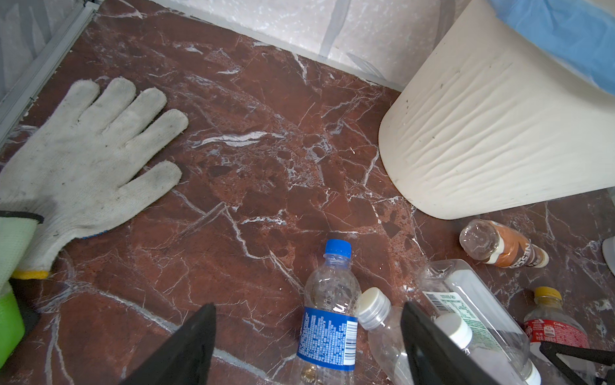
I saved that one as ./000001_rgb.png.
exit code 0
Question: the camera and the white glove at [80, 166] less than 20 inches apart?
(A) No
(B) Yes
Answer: B

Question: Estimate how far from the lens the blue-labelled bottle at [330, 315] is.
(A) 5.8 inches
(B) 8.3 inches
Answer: B

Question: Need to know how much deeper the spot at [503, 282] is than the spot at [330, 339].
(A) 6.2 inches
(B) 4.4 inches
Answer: A

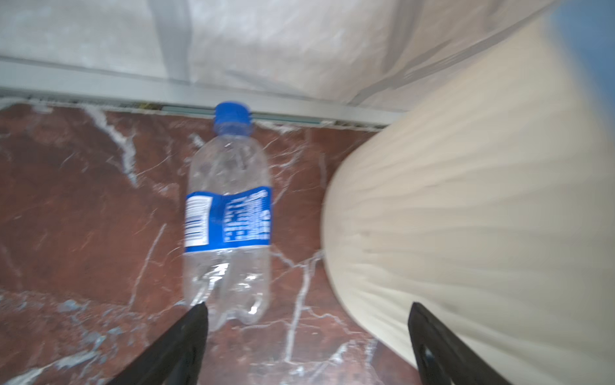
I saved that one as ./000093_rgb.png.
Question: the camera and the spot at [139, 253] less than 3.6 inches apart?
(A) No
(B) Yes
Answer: A

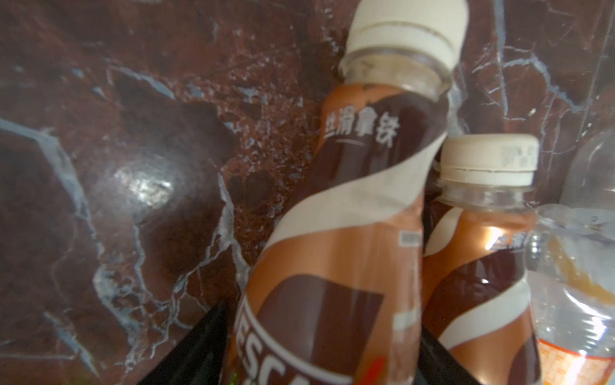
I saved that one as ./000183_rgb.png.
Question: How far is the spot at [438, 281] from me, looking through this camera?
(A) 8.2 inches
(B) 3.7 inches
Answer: B

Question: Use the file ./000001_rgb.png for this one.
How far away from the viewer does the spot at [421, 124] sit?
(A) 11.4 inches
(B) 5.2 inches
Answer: A

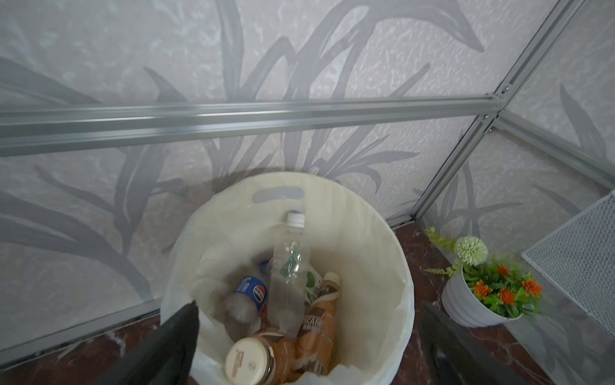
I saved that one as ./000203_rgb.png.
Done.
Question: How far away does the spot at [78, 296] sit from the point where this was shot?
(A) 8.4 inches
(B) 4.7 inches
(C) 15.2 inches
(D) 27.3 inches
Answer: C

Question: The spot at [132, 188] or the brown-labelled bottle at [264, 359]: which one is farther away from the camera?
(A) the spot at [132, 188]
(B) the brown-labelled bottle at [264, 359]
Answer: A

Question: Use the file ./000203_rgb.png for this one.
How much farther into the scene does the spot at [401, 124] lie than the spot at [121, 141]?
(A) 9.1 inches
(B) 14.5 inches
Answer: A

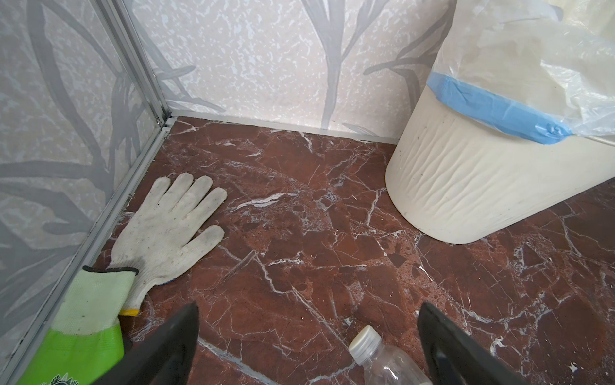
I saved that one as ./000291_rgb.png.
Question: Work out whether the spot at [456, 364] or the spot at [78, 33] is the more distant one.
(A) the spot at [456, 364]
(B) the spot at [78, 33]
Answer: B

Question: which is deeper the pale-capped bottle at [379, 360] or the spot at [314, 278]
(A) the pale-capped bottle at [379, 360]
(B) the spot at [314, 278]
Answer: B

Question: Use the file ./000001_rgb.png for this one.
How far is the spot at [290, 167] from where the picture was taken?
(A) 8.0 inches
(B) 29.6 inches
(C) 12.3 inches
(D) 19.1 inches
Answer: C

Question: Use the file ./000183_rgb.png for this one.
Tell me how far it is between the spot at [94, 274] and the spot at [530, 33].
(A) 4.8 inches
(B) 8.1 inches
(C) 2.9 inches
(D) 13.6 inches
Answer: B

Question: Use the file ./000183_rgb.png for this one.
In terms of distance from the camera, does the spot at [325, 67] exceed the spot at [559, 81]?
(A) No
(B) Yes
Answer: A

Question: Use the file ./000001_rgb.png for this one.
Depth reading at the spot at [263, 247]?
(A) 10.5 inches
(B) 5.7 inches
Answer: A

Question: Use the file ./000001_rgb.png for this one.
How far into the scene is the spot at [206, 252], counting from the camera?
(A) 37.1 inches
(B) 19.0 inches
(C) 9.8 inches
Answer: C

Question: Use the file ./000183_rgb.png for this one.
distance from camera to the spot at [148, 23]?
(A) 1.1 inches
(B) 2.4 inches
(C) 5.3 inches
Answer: B

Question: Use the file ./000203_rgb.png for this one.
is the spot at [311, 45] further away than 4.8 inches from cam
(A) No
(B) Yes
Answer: B

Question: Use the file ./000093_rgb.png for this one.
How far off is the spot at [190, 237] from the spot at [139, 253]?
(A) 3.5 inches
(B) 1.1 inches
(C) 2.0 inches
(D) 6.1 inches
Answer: C

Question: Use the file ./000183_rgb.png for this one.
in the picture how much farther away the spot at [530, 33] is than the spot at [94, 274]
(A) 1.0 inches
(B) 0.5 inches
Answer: A

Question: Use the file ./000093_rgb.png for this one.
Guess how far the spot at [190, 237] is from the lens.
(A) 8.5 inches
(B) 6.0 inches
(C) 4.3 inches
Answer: B

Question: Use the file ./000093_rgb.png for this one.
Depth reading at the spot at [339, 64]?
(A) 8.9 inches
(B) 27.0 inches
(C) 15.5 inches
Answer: A

